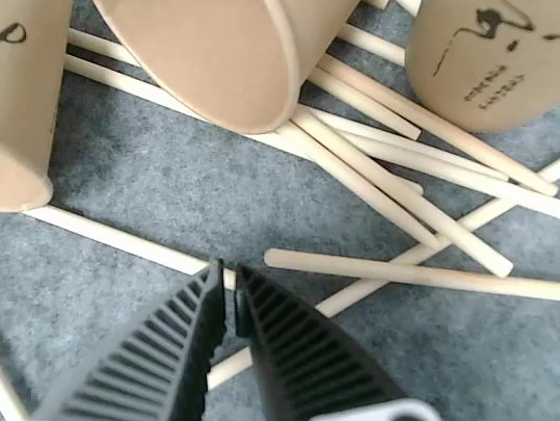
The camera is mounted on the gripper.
Input: Estimate the distance between the camera and pixel (x=50, y=143). Roughly is fine. Spell it out.
Output: Eleven centimetres
Input: Estimate how far pixel (x=273, y=245) lies from pixel (x=362, y=42) in the physical scene. Roughly is fine. Spell it out.
Output: Six centimetres
Input: What distance is pixel (x=149, y=112) from the camera at? Roughly is fine. Spell it out.
Output: Thirteen centimetres
Input: So how far away from us is pixel (x=109, y=76) in this picture? Roughly is fine. Spell it out.
Output: Twelve centimetres
Input: How far from the camera would you say pixel (x=438, y=398) is? Roughly is fine. Spell it out.
Output: Twelve centimetres
